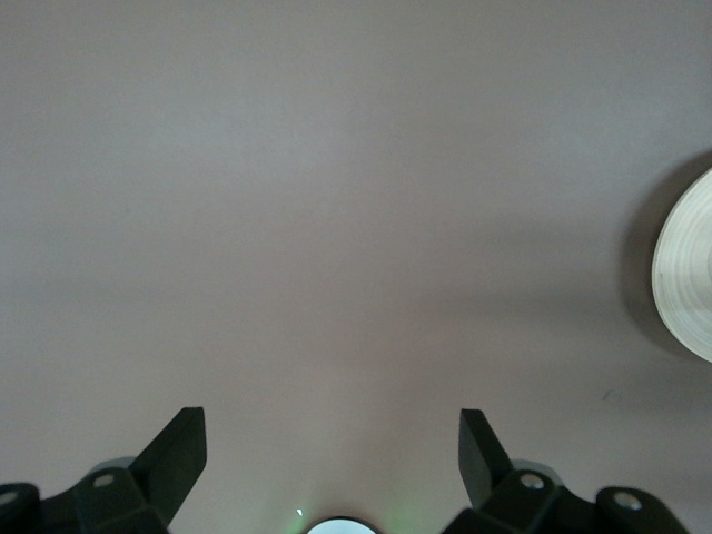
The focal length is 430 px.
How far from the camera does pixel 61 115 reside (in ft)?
1.98

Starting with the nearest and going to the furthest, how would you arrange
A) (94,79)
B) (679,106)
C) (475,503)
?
(475,503), (679,106), (94,79)

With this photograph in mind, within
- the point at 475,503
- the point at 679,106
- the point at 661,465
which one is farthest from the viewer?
the point at 661,465

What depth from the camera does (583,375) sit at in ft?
2.06

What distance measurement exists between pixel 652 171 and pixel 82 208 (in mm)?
798

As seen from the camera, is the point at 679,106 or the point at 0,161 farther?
the point at 0,161

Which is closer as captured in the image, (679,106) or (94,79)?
(679,106)

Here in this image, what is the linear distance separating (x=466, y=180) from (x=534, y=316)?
21.7 centimetres

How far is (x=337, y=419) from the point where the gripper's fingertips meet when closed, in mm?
537

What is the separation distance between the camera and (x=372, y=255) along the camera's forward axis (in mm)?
613

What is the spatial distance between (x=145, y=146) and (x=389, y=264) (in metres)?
0.38

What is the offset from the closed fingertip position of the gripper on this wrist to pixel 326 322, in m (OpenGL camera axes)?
(-0.039, -0.012, -0.475)

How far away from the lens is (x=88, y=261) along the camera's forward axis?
64.9 centimetres

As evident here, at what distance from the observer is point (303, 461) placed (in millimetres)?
693

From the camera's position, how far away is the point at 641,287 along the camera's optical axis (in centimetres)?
59.6

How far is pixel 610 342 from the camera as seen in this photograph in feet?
2.02

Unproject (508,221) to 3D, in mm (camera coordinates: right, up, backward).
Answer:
(205, 68, -590)

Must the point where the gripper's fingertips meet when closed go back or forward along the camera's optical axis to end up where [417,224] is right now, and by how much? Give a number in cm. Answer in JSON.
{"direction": "forward", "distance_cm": 43.5}

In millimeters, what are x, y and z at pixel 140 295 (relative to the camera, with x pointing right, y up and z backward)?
(-334, -36, -654)

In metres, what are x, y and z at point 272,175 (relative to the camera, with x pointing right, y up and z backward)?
(-0.122, 0.135, -0.600)

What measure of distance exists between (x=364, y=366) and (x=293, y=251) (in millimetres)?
202

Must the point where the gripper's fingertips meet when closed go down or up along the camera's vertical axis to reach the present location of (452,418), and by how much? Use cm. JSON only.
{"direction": "down", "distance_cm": 16.3}

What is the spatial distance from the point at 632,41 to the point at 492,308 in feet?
1.25

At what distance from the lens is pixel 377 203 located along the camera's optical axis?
59.7 centimetres

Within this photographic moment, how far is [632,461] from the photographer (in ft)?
2.13

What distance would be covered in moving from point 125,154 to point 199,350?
308 millimetres
